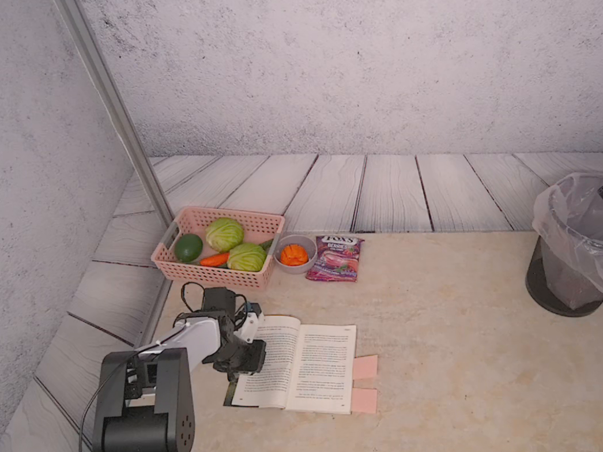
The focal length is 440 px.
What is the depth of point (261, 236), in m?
1.21
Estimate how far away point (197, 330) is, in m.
0.64
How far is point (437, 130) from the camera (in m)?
1.03
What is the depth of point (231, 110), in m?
0.99
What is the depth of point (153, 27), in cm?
85.7
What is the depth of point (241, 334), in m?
0.88
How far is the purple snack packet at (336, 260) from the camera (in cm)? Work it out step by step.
True size ≈ 12.4 cm
Opposite edges: (313, 255), (359, 264)
Size in pixels = √((359 − 313)² + (264 − 255)²) = 47 px
Depth = focal length × true size ÷ size in pixels = 440 × 12.4 ÷ 47 = 116.1 cm
